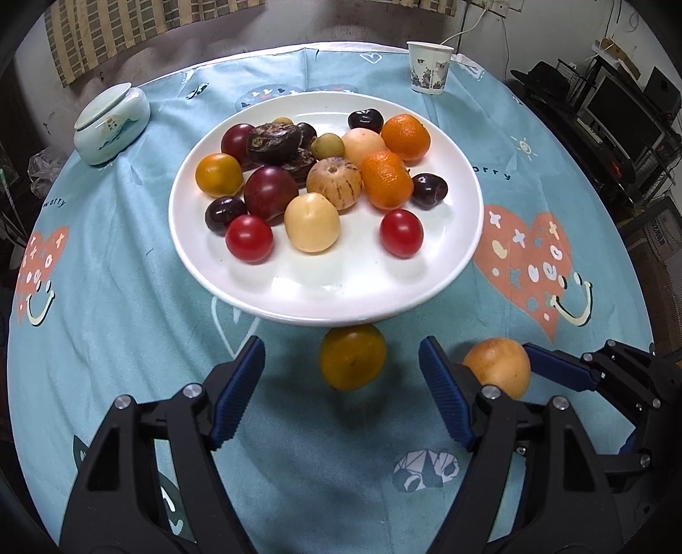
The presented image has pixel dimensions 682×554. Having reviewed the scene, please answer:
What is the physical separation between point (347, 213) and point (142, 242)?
17.9 centimetres

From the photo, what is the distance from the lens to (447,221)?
198 millimetres

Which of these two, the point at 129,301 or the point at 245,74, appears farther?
the point at 245,74

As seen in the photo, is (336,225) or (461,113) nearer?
(336,225)

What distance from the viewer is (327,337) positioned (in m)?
0.141

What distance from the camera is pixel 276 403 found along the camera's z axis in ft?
0.474

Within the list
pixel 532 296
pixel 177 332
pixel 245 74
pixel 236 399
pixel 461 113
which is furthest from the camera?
pixel 245 74

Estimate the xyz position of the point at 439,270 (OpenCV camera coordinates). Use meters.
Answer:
(0.065, 0.001, 0.163)

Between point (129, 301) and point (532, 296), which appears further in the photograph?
point (532, 296)

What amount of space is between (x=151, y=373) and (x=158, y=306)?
0.170 feet

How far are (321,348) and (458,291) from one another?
0.362ft

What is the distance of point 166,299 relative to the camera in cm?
16.1

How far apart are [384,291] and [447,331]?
55 millimetres

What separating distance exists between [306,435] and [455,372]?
0.336ft

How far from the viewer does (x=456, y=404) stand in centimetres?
7.5

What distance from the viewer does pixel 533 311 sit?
0.588 feet

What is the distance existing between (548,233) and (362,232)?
8.26 inches

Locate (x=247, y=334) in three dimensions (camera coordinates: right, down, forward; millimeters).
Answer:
(-62, 43, 162)

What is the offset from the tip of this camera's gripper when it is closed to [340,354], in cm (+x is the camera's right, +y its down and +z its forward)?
(0.0, 1.0, 0.2)

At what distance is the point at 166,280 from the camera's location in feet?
0.550

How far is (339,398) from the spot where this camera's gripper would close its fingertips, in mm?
48

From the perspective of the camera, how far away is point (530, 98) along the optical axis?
734 mm

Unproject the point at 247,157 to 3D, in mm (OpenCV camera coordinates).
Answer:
(-80, -96, 200)

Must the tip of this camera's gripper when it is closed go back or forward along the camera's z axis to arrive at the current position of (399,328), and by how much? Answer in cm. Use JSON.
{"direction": "forward", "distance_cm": 3.8}

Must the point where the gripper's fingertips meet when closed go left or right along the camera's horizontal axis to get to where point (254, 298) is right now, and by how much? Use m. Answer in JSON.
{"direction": "left", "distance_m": 0.051}

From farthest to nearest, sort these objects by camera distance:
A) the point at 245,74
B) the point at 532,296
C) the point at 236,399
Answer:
the point at 245,74
the point at 532,296
the point at 236,399

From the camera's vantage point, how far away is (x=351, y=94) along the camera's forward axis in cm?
24.4
